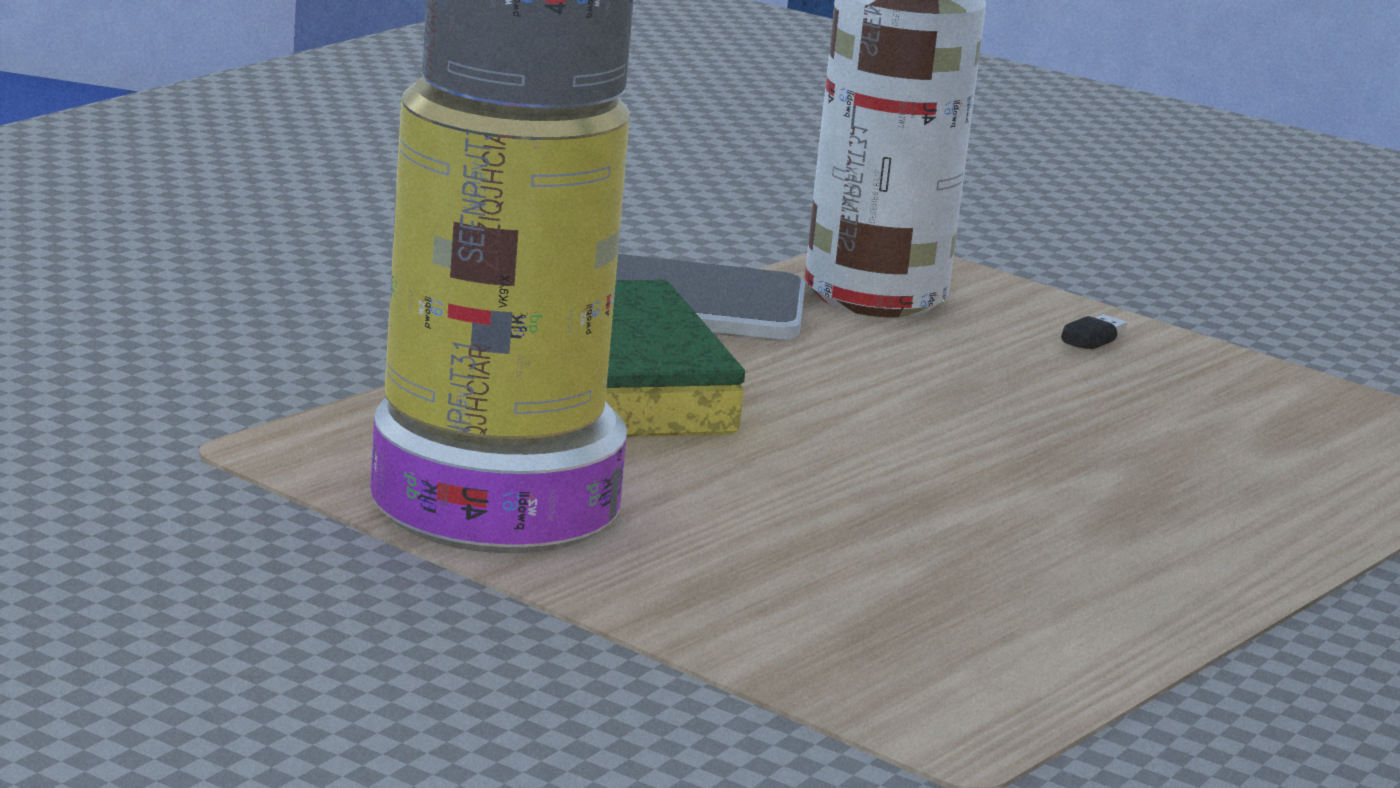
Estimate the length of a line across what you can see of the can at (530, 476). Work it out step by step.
True size ≈ 8.3 cm
Opposite edges: (371, 474), (622, 478)
Size in the image = √((622 - 371)² + (478 - 474)²) = 251 px
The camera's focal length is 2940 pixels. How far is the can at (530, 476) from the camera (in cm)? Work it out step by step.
Distance = focal length × true size / size in the image = 2940 × 8.3 / 251 = 97.2 cm
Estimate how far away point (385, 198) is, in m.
1.32
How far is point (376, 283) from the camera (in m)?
1.21
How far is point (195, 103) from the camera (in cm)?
143.9
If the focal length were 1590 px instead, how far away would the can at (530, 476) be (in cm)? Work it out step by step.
Distance = focal length × true size / size in the image = 1590 × 8.3 / 251 = 52.6 cm
